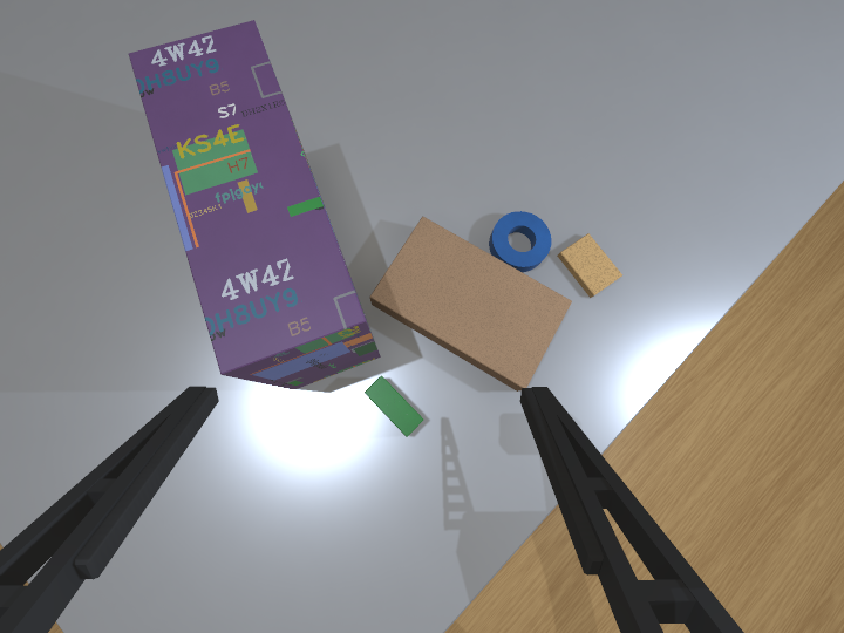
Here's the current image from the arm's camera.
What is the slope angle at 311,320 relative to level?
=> 0 deg
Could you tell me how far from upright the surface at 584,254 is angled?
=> 90 deg
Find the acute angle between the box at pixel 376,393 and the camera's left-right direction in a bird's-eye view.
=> 45 deg
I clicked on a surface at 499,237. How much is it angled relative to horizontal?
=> 1 deg
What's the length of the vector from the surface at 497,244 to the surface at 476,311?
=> 3 inches
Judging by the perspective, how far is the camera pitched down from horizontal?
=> 77 deg
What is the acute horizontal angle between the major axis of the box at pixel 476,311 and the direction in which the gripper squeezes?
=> 31 deg
